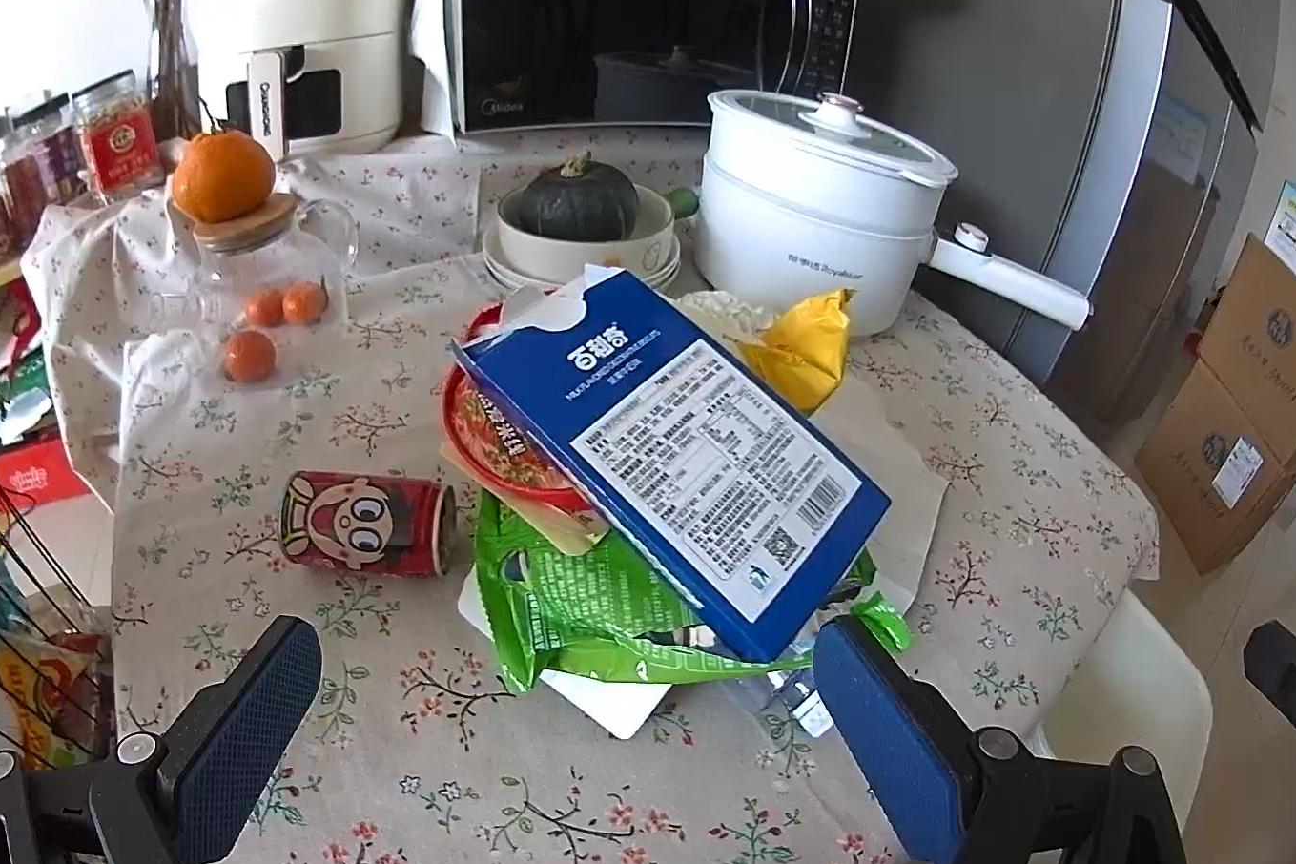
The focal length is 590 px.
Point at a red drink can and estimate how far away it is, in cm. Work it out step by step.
Pixel: (365, 524)
Endpoints: (362, 572), (371, 474)
Size in pixels = sqrt((371 - 362)^2 + (572 - 474)^2) = 98 px
Actual size: about 4.9 cm
Distance = focal length * actual size / size in pixels = 590 * 4.9 / 98 = 29.5 cm
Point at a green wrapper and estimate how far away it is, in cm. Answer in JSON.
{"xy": [591, 610], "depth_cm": 23.7}
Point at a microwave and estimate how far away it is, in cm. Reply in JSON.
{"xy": [639, 10], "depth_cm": 44.9}
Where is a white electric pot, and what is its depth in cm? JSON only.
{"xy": [820, 210], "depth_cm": 39.7}
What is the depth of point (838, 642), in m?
0.098
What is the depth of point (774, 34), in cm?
49.8
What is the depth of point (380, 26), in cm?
46.9
